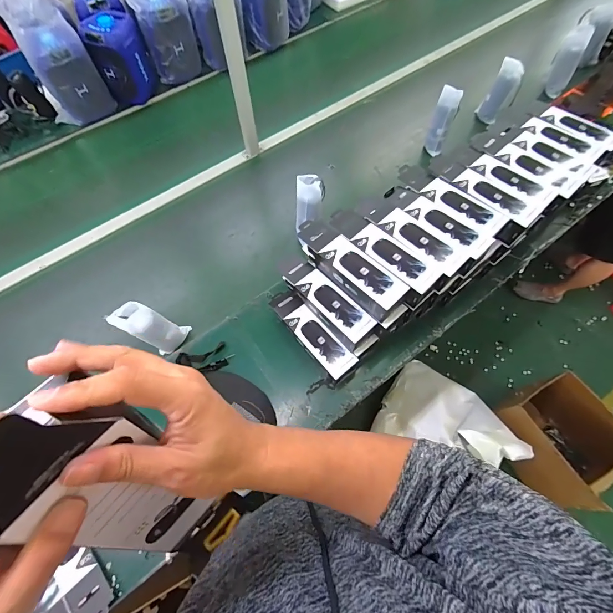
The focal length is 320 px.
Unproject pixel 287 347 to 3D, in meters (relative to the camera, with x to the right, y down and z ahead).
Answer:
(-0.051, 0.110, 0.858)

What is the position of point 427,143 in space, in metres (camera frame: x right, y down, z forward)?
(0.443, -0.600, 1.185)

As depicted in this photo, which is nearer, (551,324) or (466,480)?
(466,480)

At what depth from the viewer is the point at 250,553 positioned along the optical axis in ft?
1.20

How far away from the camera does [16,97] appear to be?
4.333ft

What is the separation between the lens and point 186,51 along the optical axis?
136.0 centimetres

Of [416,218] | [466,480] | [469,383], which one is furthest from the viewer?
[469,383]

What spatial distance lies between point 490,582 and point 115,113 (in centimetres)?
176.1

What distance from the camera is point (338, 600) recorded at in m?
0.25

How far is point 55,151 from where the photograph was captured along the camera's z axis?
1.29 metres

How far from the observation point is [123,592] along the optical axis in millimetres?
655

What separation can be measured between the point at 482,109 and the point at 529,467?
4.470 ft

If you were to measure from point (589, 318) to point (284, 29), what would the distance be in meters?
2.12

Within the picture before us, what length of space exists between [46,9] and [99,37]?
0.485 ft

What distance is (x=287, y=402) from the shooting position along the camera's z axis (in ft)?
2.63

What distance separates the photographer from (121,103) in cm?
132.7

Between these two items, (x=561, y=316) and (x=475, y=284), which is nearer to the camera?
(x=475, y=284)

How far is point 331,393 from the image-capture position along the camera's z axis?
2.642 ft

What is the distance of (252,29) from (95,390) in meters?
1.82

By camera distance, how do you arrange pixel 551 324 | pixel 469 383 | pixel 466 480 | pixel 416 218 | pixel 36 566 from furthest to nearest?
pixel 551 324, pixel 469 383, pixel 416 218, pixel 466 480, pixel 36 566

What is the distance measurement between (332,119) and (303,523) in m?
1.37

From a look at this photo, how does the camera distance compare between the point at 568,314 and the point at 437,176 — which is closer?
the point at 437,176

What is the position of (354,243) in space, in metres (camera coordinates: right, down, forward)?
(0.109, -0.145, 0.736)
